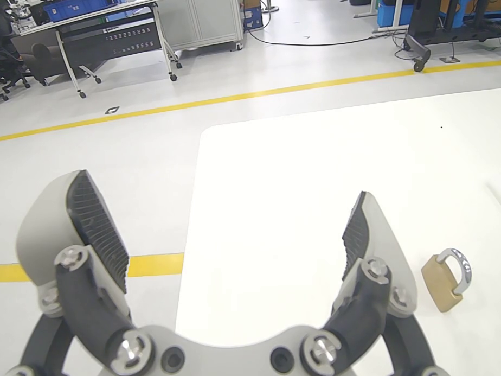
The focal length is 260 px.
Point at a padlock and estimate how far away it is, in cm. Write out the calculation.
Location: (446, 291)
Edges: (437, 255), (461, 300)
Apparent size = √((461 − 437)² + (300 − 255)²) = 51 px
True size ≈ 4.2 cm
Depth = focal length × true size ÷ apparent size = 260 × 4.2 ÷ 51 = 21.4 cm
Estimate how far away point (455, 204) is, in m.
0.313
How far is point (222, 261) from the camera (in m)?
0.316
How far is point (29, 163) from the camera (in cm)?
203.6
